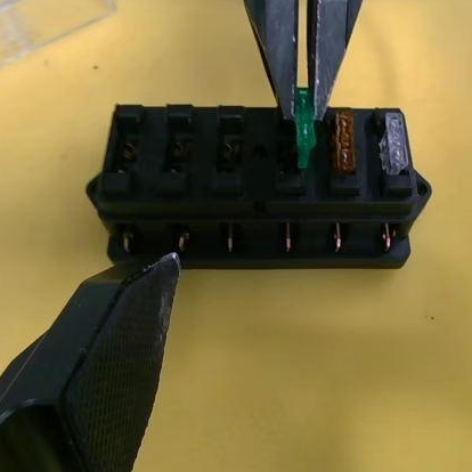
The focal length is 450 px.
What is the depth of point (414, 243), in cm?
15.2
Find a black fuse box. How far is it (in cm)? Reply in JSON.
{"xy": [202, 182], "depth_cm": 12.3}
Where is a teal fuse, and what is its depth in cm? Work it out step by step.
Location: (303, 97)
Edge pixels: (303, 88), (307, 166)
Size in the image = √((307 - 303)² + (166 - 88)²) = 78 px
Real size ≈ 2.0 cm
Distance from the camera = focal length × real size / size in the image = 450 × 2.0 / 78 = 11.5 cm
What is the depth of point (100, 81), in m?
0.182
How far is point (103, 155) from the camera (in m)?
0.165
